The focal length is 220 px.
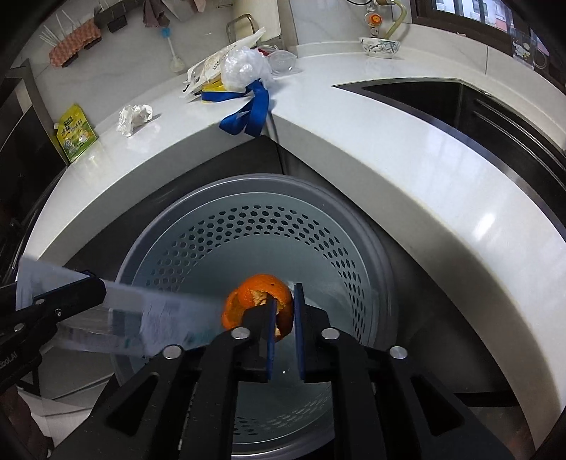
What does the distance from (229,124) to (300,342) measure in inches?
7.25

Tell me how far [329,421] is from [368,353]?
0.073m

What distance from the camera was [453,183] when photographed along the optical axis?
0.296 ft

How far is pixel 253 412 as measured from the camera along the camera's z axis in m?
0.185

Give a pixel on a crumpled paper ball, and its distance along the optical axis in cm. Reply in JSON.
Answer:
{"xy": [136, 117], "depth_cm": 26.0}

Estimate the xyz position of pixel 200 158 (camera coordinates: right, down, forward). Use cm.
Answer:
(-8.8, -8.7, 20.3)

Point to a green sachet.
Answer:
[76,132]

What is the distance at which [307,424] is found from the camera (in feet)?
0.348

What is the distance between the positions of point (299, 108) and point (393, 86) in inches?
6.62

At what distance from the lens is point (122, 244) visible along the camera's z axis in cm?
22.0

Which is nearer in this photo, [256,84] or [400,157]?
[400,157]

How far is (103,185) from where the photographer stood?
0.563 ft

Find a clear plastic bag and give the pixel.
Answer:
(244,69)

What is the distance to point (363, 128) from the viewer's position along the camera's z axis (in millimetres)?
133

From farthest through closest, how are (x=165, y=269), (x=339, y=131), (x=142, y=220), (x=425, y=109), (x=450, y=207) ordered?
1. (x=425, y=109)
2. (x=165, y=269)
3. (x=142, y=220)
4. (x=339, y=131)
5. (x=450, y=207)

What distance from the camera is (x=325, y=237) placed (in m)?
0.221

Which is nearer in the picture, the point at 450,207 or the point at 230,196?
the point at 450,207

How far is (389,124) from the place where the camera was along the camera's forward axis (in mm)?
134

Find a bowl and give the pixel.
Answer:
(380, 46)

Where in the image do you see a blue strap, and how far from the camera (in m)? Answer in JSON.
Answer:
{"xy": [251, 113], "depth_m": 0.169}

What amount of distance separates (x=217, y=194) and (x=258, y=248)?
9.9 cm

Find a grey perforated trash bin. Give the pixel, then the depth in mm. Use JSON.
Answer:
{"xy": [268, 226], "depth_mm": 269}

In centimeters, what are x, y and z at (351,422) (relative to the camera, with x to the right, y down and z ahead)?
(1.7, 4.6, 4.0)
